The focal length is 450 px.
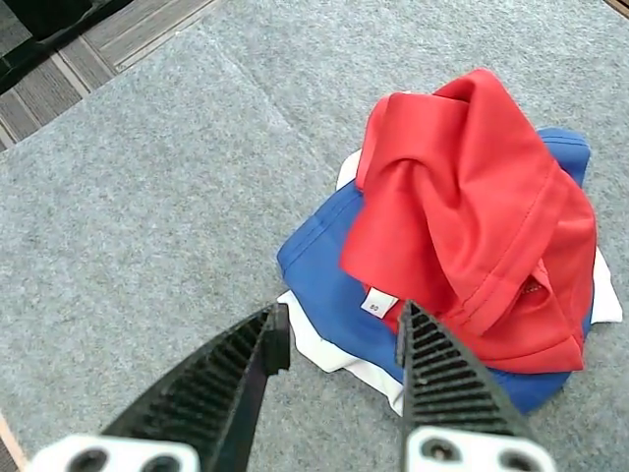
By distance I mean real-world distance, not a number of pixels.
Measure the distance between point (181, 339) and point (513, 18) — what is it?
0.381 m

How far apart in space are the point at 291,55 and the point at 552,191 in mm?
244

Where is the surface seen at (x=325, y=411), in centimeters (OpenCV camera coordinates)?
(1.5, 12.5, 31.4)

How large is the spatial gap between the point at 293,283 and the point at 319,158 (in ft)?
0.356

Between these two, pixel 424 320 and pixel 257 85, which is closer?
pixel 424 320

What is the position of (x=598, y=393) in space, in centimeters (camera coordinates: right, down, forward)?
(20.4, 11.2, 31.0)

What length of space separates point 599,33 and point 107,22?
1.111 metres

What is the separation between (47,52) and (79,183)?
960mm

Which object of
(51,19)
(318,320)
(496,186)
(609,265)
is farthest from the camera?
(51,19)

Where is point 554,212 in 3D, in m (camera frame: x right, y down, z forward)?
(0.128, -0.010, 0.229)

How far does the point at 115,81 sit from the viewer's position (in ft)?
1.257

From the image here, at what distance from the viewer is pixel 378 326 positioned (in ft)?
0.903

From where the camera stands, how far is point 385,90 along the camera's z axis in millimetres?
374

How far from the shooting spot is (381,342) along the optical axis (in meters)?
0.277

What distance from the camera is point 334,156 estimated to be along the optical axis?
36.0 centimetres

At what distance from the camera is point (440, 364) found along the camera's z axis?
101 millimetres

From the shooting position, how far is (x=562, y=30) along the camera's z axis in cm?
38.2

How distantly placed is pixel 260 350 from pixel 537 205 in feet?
0.579

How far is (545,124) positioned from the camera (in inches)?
14.29

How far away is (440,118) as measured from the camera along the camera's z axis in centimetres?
23.1

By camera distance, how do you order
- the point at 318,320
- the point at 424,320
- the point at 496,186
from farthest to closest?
the point at 318,320, the point at 496,186, the point at 424,320

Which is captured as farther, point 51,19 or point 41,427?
point 51,19

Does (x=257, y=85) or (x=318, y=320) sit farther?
(x=257, y=85)
